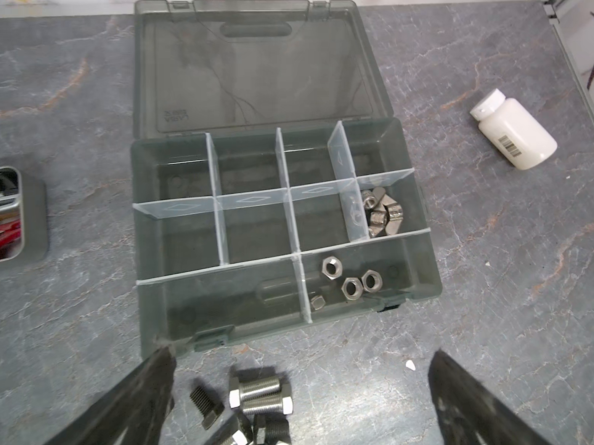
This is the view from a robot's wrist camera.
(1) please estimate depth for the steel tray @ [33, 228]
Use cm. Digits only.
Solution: 24.9
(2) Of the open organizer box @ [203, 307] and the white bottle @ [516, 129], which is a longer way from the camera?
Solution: white bottle
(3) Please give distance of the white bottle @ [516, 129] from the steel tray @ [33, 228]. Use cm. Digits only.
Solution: 56.6
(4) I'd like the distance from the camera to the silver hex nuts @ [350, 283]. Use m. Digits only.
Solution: 0.299
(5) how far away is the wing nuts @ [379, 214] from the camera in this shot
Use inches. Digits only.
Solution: 12.0
